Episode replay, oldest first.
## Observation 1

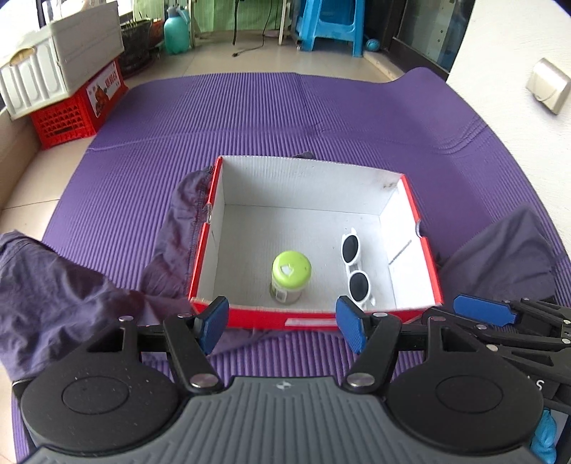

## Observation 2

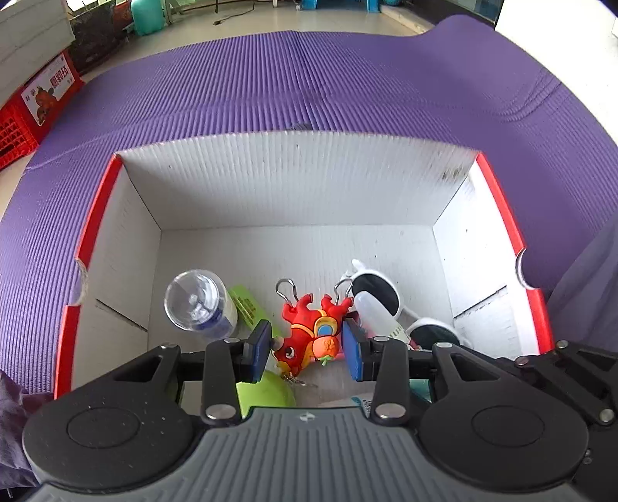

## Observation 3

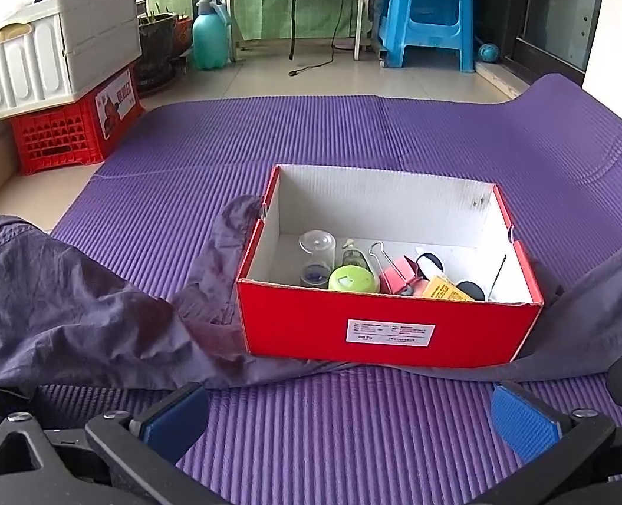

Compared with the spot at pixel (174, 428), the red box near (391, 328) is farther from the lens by 11 in.
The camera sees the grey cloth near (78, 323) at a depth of 15 in.
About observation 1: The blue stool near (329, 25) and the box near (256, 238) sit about 49 in from each other.
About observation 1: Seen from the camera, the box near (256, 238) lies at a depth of 16 in.
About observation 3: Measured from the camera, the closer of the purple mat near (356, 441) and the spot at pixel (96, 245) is the purple mat near (356, 441).
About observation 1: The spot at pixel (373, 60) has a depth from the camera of 42 in.
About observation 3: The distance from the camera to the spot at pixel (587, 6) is 47 in.
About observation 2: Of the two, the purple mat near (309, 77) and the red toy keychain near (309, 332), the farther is the purple mat.
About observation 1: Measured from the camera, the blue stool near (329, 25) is 40 in away.
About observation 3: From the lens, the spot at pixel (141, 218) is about 26 in away.
